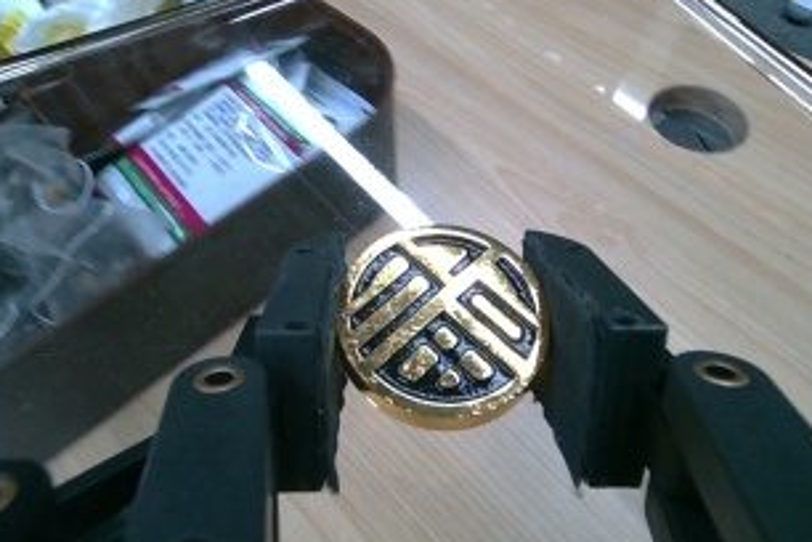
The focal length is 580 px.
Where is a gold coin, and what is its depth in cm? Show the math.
Pixel: (441, 320)
Edge pixels: (441, 227), (441, 426)
Span in the image = 426 - 227 = 199 px
Actual span: about 3.2 cm
Distance from the camera = focal length * actual span / span in the image = 580 * 3.2 / 199 = 9.3 cm
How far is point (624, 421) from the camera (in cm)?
7.4
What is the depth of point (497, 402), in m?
0.081
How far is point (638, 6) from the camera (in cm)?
35.7
